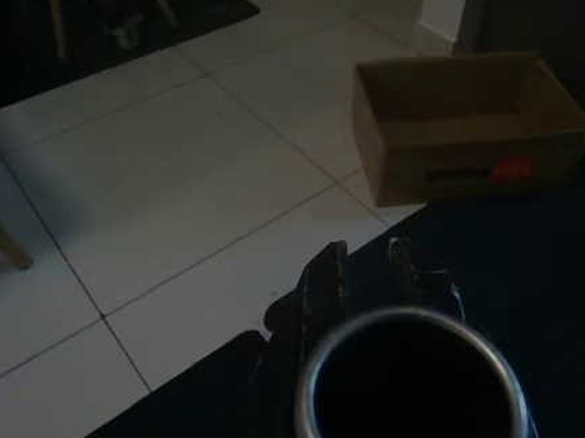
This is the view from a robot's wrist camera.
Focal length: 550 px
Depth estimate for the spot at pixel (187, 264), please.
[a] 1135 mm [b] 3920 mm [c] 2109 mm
[a]
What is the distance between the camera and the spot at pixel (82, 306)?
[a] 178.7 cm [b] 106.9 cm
[b]
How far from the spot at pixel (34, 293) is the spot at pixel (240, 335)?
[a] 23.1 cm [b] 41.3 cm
[b]
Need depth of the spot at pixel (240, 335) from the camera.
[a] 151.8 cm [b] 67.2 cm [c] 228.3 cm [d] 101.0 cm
[d]
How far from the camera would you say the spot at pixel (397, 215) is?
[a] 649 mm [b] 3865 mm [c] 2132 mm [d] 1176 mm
[d]
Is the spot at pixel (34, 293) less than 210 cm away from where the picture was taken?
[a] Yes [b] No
[a]
